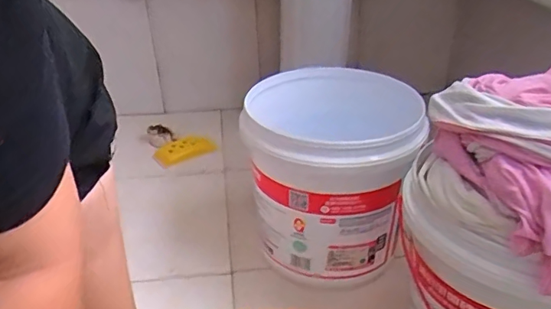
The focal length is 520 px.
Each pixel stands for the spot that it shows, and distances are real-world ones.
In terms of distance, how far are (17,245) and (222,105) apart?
1.02m

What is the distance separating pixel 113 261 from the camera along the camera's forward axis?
1.769 feet

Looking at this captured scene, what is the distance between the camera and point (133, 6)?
117.8 centimetres

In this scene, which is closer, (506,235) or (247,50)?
(506,235)

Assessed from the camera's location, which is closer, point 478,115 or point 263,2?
point 478,115

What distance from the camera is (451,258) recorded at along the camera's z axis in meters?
0.51

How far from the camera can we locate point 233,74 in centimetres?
128.5

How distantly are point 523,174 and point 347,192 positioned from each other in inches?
10.62

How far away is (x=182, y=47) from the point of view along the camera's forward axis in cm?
127.3

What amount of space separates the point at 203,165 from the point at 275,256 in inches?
14.54

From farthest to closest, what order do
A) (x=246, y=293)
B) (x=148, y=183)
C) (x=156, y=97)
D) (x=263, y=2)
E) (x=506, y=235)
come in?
(x=156, y=97) > (x=263, y=2) > (x=148, y=183) > (x=246, y=293) > (x=506, y=235)

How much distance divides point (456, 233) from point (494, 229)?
0.04m

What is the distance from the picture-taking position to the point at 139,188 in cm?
104.9

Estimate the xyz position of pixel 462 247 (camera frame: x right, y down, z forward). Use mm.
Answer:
(181, 90, 498)

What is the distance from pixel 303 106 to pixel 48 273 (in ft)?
2.10

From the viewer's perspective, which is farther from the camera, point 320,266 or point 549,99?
point 320,266

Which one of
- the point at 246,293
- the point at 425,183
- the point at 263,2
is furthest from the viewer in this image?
the point at 263,2

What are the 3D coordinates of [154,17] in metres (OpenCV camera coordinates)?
(-0.302, -0.340, 1.282)

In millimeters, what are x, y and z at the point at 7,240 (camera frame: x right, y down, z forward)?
(-155, 50, 298)

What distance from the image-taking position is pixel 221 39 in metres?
1.25

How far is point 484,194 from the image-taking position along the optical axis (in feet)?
1.53

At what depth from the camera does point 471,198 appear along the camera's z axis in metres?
0.48

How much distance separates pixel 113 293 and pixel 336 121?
48.9 cm
